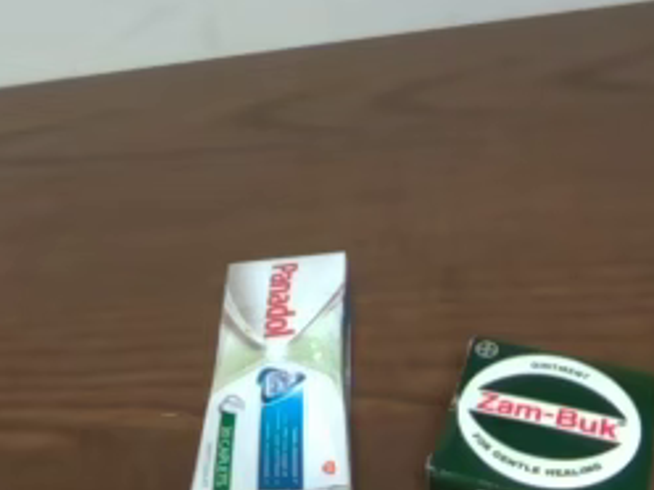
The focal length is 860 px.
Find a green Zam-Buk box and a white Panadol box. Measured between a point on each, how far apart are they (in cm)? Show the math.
Green Zam-Buk box: at (541, 459), depth: about 26.0 cm
White Panadol box: at (272, 475), depth: about 26.8 cm
Difference in the image plane: about 8.2 cm
Depth difference = 26.8 - 26.0 = 0.8 cm
Distance = sqrt(difference in the image plane^2 + depth difference^2) = sqrt(8.2^2 + 0.8^2) = 8.2 cm
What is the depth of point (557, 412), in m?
0.272
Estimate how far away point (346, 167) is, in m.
0.467
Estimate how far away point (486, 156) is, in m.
0.453
